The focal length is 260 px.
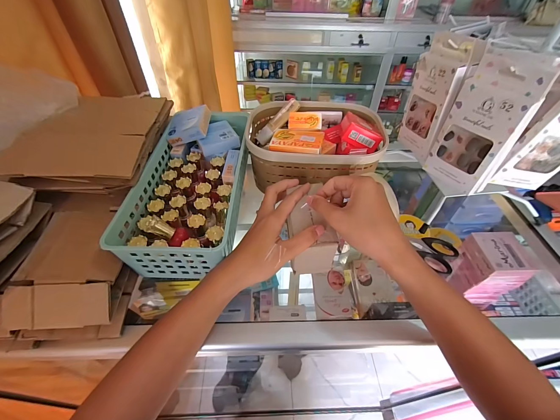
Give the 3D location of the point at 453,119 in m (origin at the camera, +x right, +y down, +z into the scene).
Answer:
(0.206, -0.107, 0.305)

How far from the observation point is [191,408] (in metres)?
1.074

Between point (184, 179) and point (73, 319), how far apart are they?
213 millimetres

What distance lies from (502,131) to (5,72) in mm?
666

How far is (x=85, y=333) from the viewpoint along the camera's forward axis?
0.948 ft

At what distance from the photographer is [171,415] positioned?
3.450ft

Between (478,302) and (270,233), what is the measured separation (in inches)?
18.34

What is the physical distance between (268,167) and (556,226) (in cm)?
80.8

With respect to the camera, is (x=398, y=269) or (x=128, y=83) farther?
(x=128, y=83)

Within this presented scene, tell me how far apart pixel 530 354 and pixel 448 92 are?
545 mm

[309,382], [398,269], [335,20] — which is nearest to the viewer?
[398,269]

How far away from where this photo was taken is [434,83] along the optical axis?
0.319 meters

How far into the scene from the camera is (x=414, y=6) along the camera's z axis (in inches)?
57.20

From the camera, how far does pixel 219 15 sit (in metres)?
1.125

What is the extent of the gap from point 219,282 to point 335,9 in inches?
71.62

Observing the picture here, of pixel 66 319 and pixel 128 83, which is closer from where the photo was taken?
pixel 66 319

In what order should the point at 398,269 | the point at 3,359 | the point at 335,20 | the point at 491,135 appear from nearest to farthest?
the point at 398,269 → the point at 491,135 → the point at 3,359 → the point at 335,20

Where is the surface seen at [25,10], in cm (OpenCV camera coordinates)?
(-42.5, -33.3, 43.0)

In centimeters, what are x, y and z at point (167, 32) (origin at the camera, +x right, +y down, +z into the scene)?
(-35.5, -55.9, 80.9)

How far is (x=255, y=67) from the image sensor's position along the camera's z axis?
62.47 inches

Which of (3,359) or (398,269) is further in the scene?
(3,359)

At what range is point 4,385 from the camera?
49.9 centimetres

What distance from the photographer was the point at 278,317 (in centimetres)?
49.0
